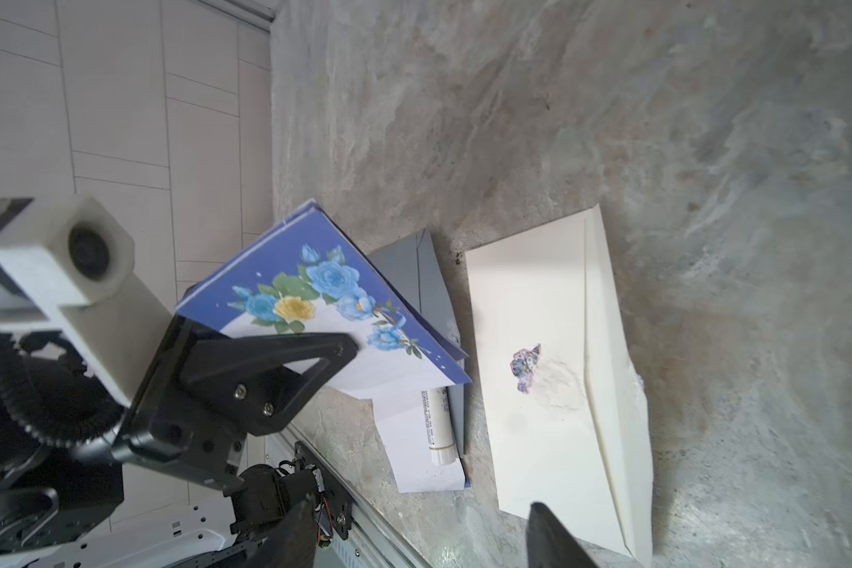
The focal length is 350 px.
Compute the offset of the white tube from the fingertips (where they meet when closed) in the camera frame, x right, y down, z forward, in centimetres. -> (2.3, 1.7, 24.5)
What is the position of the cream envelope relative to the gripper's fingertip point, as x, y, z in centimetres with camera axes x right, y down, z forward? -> (11.7, 1.7, 16.2)
